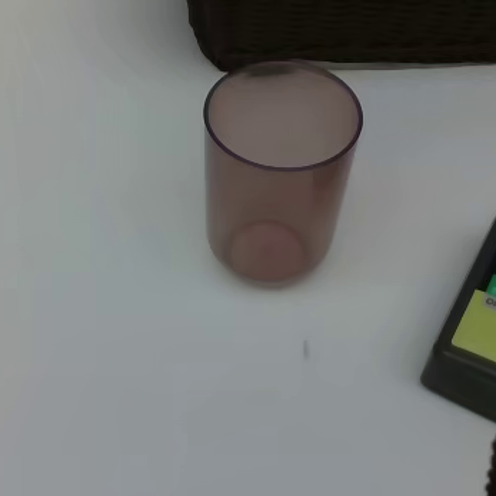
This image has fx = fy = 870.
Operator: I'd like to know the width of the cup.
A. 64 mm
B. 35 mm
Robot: A. 64 mm
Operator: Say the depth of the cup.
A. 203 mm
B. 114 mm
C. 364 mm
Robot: C. 364 mm
